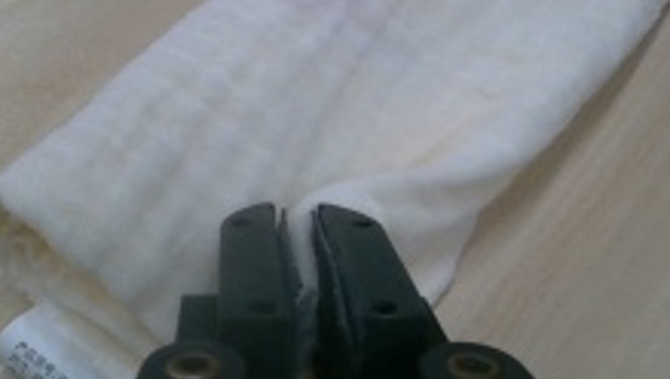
From the small printed label @ column 56, row 368 to the spot at pixel column 564, row 114 it is 11 cm.
Subtracting the depth of the spot at pixel column 74, row 353 from that of the spot at pixel column 439, row 13 gives 7 cm.
The range from the camera to the spot at pixel column 439, row 80 is 14 cm.
Comparing the small printed label @ column 56, row 368 with the spot at pixel column 390, row 90, the object at greater depth is the spot at pixel column 390, row 90.
The spot at pixel column 570, row 145 is at a depth of 15 cm.
As far as I can tell, the spot at pixel column 62, row 41 is 14 cm from the camera.
